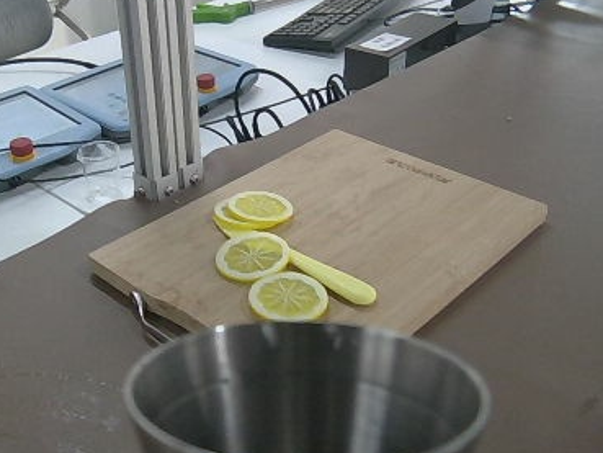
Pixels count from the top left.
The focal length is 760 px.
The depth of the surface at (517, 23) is 46.6 inches.
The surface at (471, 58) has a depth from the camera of 41.4 inches.
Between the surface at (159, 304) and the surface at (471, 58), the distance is 25.9 inches.
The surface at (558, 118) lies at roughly 35.0 inches from the camera.
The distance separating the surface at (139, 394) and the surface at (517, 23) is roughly 42.9 inches.
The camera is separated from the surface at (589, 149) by 32.5 inches.
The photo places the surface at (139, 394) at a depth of 8.9 inches.
